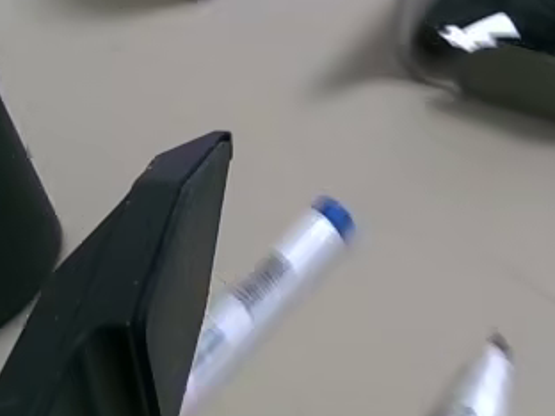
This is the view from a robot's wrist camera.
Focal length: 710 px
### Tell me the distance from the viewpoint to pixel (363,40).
0.304 metres

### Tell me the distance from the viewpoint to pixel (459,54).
0.256 metres

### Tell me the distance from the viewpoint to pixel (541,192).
0.234 metres

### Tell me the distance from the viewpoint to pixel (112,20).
0.347 metres

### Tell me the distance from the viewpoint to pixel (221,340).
0.210 metres

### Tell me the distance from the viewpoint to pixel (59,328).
0.083 metres

